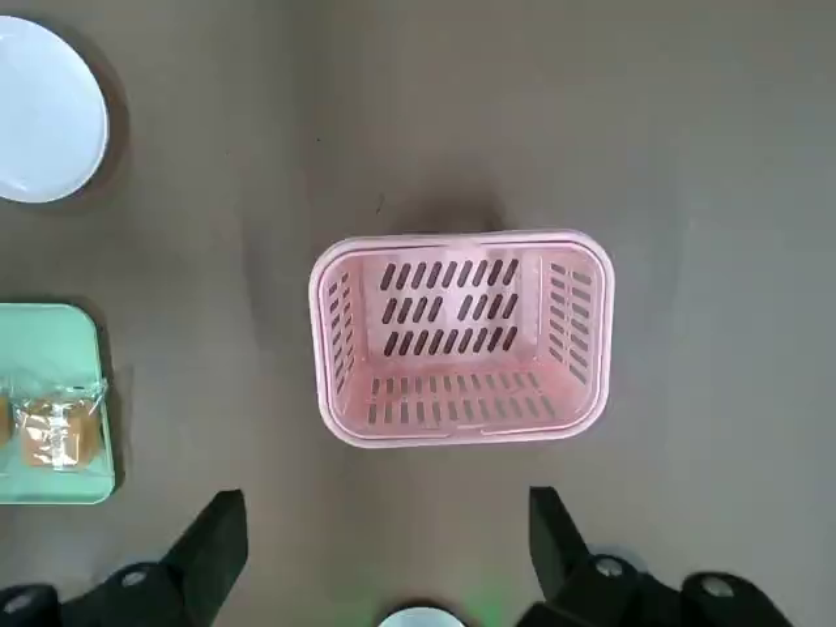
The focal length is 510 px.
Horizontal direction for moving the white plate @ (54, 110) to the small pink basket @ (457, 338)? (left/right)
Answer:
Right.
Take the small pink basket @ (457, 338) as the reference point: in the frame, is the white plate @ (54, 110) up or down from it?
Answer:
Up.
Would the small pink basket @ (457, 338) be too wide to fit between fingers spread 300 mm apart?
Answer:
Nope.
